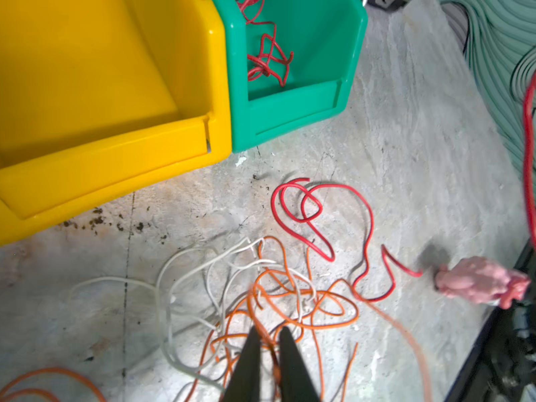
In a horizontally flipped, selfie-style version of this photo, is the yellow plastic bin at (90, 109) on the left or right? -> right
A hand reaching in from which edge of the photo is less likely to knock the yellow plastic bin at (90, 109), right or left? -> right
